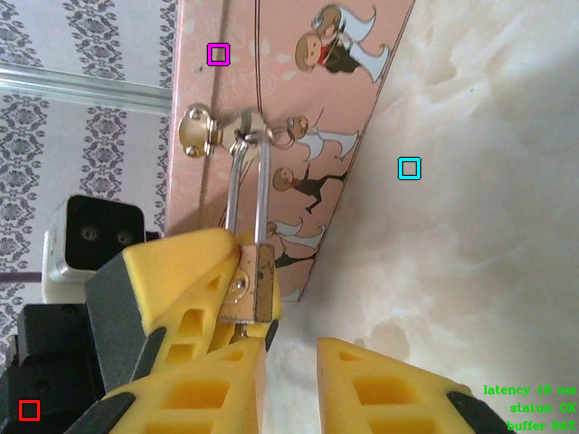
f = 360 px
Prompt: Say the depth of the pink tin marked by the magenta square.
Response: Looks like 13.0 centimeters.

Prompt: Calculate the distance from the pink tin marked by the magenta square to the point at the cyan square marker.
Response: I'd say 8.3 centimeters.

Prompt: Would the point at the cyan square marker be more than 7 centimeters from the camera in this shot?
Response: Yes.

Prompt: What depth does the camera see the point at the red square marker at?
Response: 11.9 centimeters or so.

